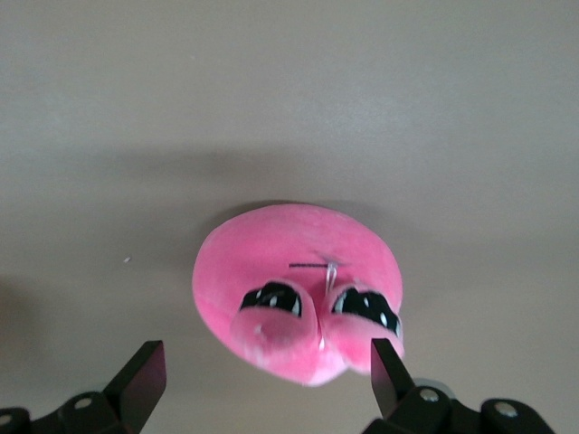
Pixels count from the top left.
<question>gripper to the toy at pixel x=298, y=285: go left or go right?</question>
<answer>right</answer>
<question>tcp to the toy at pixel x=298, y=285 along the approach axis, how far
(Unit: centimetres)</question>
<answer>7.8 centimetres</answer>
